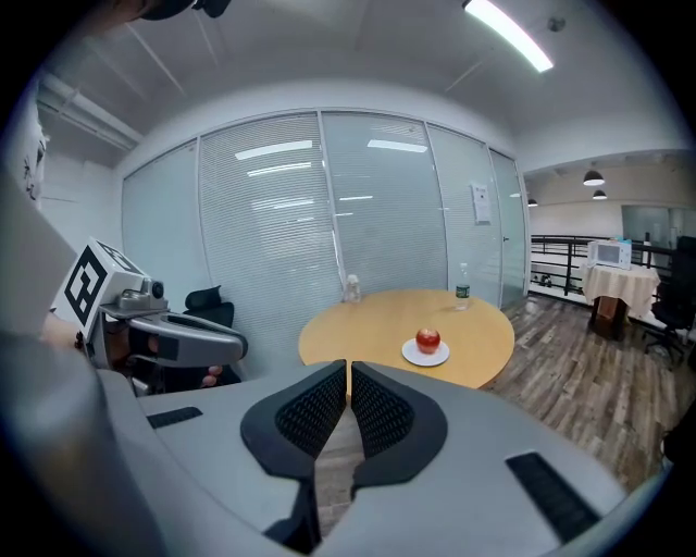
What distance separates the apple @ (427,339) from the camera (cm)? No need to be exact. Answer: 45 cm
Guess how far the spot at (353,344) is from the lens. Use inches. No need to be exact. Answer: 24 in
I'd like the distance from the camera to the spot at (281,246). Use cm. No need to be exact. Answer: 117 cm
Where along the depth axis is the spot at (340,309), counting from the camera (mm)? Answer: 1013 mm
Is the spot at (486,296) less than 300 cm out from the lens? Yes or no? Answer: yes
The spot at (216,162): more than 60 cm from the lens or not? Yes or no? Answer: yes
